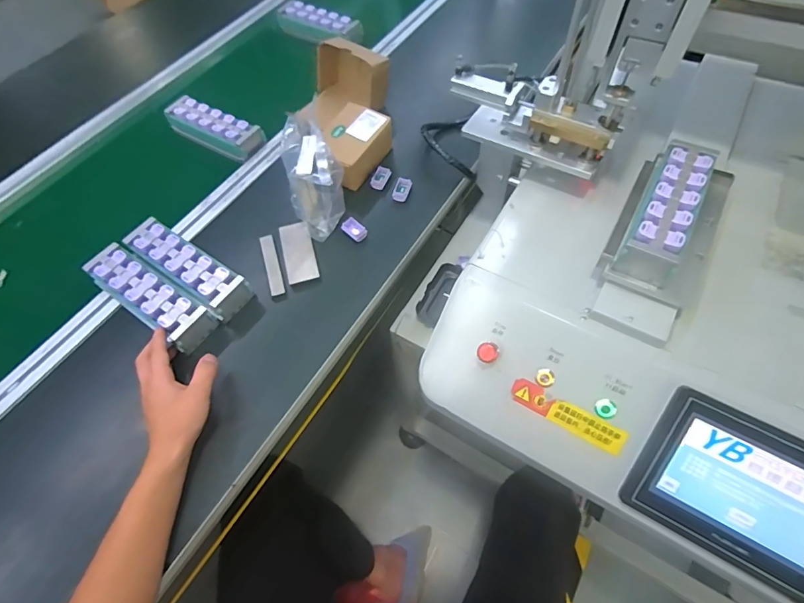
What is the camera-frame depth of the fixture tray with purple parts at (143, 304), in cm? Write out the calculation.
Edges: (96, 254), (205, 339)
Actual span across the view ≈ 18.1 cm
Span in pixels = √((205 − 96)² + (339 − 254)²) = 138 px
Focal length ≈ 440 px
Distance = focal length × actual span ÷ span in pixels = 440 × 18.1 ÷ 138 = 57.7 cm
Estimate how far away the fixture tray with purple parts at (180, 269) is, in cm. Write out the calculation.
Edges: (139, 226), (242, 308)
Actual span across the view ≈ 18.5 cm
Span in pixels = √((242 − 139)² + (308 − 226)²) = 132 px
Distance = focal length × actual span ÷ span in pixels = 440 × 18.5 ÷ 132 = 61.7 cm
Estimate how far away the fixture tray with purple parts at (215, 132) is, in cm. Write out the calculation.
Edges: (165, 108), (259, 148)
Actual span across the view ≈ 18.3 cm
Span in pixels = √((259 − 165)² + (148 − 108)²) = 102 px
Distance = focal length × actual span ÷ span in pixels = 440 × 18.3 ÷ 102 = 78.9 cm
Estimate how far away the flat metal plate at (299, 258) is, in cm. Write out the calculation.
Edges: (292, 224), (305, 282)
Actual span across the view ≈ 8.7 cm
Span in pixels = √((305 − 292)² + (282 − 224)²) = 59 px
Distance = focal length × actual span ÷ span in pixels = 440 × 8.7 ÷ 59 = 64.9 cm
